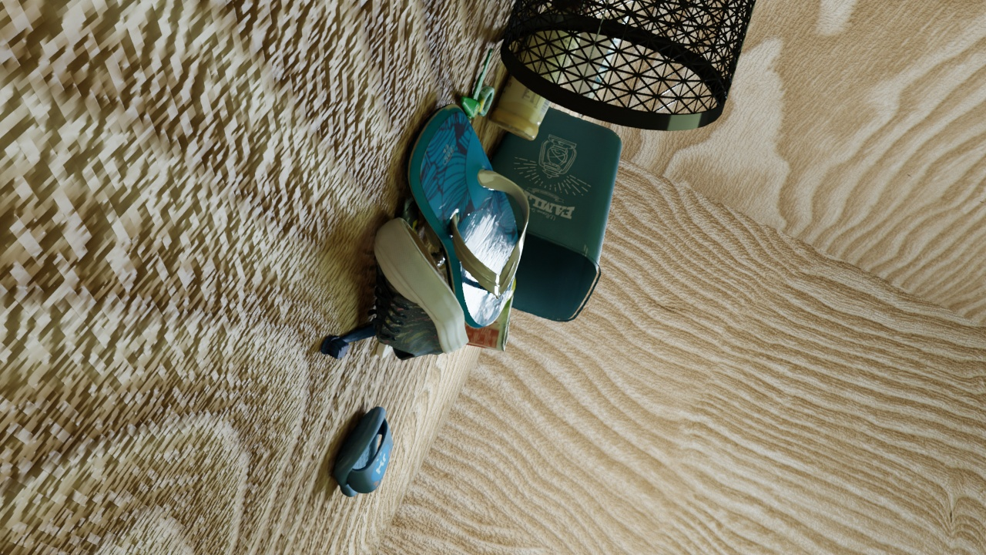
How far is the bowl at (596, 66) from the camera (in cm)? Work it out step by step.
Edge pixels: (598, 26), (570, 90)
True span across the line of sight: about 11.1 cm
Span in pixels = sqrt((598 - 570)^2 + (90 - 26)^2) = 70 px
Focal length: about 710 px
Distance from the camera = focal length * true span / span in pixels = 710 * 11.1 / 70 = 112.6 cm
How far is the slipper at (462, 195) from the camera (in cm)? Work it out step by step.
Edge pixels: (429, 118), (509, 299)
True span across the line of sight: about 18.5 cm
Span in pixels = sqrt((509 - 429)^2 + (299 - 118)^2) = 198 px
Distance from the camera = focal length * true span / span in pixels = 710 * 18.5 / 198 = 66.3 cm
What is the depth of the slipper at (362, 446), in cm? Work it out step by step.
Edge pixels: (383, 408), (346, 495)
True span across the line of sight: about 12.6 cm
Span in pixels = sqrt((383 - 346)^2 + (495 - 408)^2) = 95 px
Distance from the camera = focal length * true span / span in pixels = 710 * 12.6 / 95 = 94.2 cm
